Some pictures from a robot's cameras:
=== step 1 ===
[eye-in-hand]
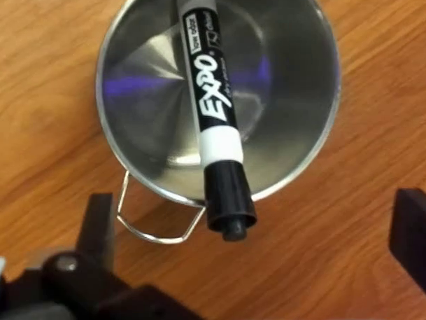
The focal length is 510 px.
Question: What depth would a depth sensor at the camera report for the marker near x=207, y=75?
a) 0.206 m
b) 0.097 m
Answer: a)

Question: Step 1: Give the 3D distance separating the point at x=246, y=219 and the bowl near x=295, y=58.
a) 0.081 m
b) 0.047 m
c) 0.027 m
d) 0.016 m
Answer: a)

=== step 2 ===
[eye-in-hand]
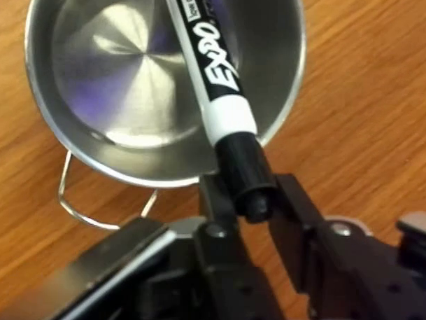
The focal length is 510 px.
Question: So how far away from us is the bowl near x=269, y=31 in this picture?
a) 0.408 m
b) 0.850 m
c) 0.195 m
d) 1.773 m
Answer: c)

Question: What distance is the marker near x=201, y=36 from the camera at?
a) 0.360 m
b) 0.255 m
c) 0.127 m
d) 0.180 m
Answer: d)

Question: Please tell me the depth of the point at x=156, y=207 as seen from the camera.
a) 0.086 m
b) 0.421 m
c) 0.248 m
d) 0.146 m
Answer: c)

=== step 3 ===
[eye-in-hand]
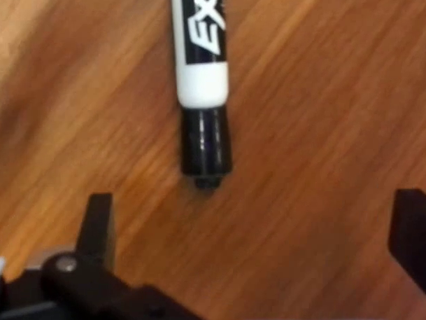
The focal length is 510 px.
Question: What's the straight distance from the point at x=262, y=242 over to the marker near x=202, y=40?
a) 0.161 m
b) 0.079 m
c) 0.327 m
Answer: b)

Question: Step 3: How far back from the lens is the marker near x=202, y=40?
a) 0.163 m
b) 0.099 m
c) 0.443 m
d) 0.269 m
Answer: a)

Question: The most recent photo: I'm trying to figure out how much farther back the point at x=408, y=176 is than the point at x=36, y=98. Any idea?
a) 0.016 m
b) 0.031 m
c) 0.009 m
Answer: b)

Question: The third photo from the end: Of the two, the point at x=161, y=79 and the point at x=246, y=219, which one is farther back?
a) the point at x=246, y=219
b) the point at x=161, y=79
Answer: b)

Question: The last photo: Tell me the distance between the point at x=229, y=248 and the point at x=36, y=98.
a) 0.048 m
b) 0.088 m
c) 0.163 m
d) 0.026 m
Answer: b)

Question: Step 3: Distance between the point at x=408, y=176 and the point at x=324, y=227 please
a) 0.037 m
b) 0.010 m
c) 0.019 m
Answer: a)

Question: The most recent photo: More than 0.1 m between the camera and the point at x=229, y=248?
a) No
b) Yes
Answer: b)

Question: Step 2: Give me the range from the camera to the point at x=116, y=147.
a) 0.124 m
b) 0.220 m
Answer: b)

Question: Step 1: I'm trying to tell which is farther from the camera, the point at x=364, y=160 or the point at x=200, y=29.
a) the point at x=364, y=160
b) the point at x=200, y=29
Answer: a)

